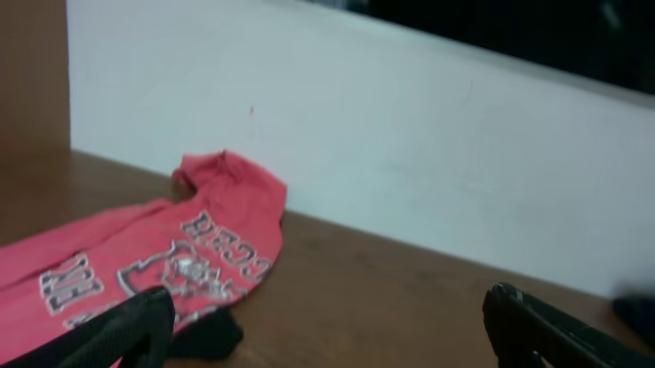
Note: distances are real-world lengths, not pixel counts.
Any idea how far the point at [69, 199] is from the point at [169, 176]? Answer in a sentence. As the crow flies, the point at [69, 199] to the point at [169, 176] is 183 millimeters.
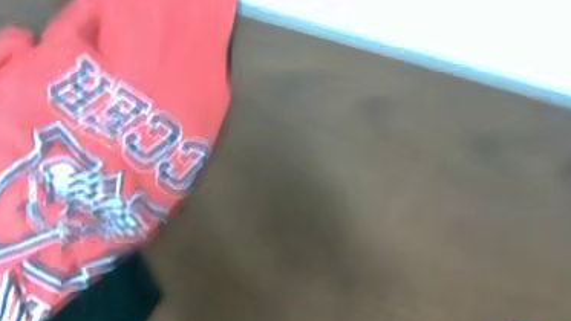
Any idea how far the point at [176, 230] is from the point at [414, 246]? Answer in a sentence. As the crow flies, the point at [176, 230] to the point at [414, 246] is 194 millimeters.
